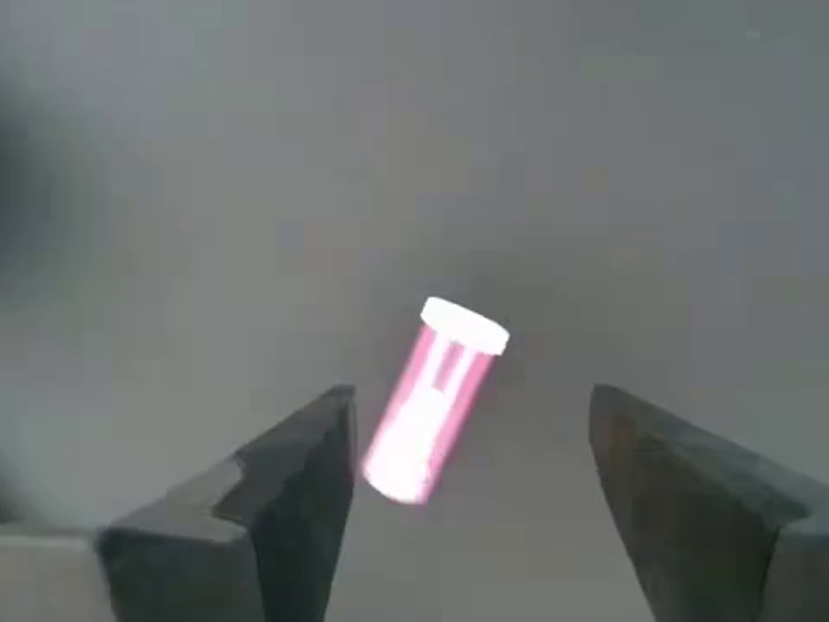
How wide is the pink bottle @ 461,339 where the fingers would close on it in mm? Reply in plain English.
Somewhere near 26 millimetres.
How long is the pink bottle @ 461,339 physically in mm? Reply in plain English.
close to 66 millimetres
